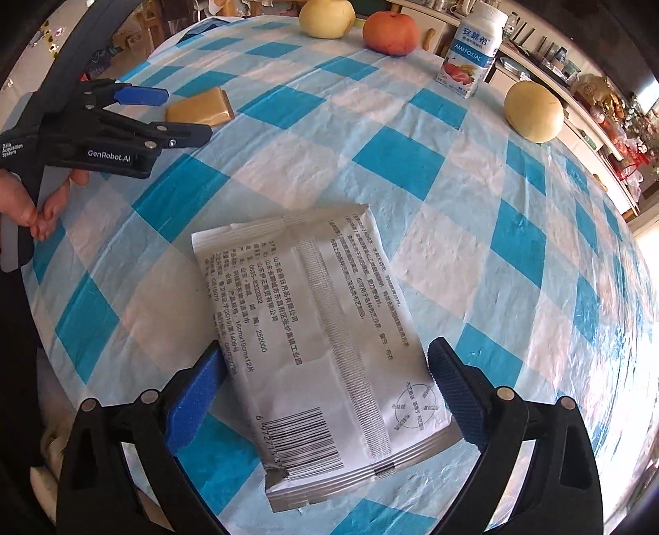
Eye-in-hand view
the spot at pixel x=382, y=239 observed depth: 13.9 centimeters
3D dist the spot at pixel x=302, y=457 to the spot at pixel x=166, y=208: 15.7 centimeters
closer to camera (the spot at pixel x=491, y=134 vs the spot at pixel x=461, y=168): the spot at pixel x=461, y=168
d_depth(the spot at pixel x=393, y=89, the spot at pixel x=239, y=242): 8.4 centimeters
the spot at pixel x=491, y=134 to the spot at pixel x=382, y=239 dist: 19.7 centimeters
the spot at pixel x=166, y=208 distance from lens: 13.4 centimeters
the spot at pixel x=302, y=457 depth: 7.9 centimeters
